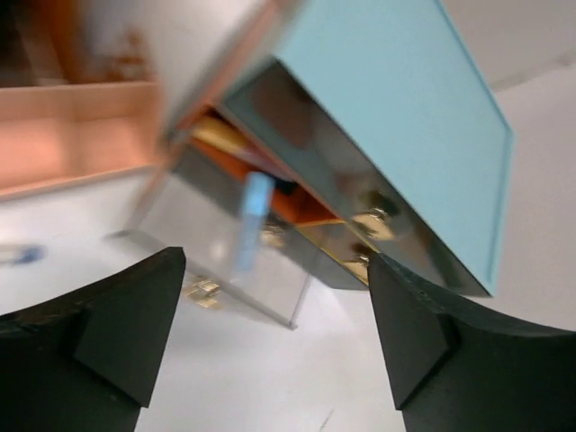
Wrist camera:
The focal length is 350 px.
### What's the distance between point (247,131) and the light blue stick @ (254,221) (inches)? No need to be exact.
4 inches

### Is the light blue stick @ (254,221) in excess of 30 inches from the lens? (Y/N)
N

### Seen from the camera, which is farther off, point (335,382) or point (247,131)?
point (335,382)

### For this image, is the camera closer to point (347,121) or not, when compared with point (484,318)? (Y/N)
N

### How far from point (69,274) is point (347,121) (inches)? No need to be exact.
11 inches

### How much is the distance from point (137,265) to point (484,318) (inches)? No need to be exact.
4 inches

### Can you tell how far point (69,274) is from the camera (inches)? No need to be exact.
13 inches

### Pick the farther one: point (137,265) or point (317,154).
point (317,154)

